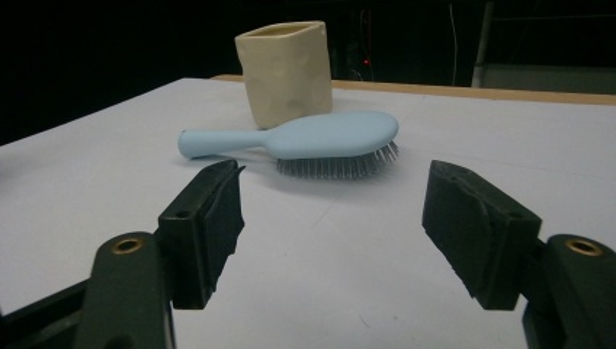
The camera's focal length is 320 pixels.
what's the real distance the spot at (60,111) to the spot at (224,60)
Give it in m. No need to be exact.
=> 0.53 m
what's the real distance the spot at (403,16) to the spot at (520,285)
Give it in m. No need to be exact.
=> 1.71 m
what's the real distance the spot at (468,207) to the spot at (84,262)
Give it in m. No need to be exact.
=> 0.25 m
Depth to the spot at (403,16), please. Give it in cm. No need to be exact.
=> 153 cm
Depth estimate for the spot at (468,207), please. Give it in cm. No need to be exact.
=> 8 cm
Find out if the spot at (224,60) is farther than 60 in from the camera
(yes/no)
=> no
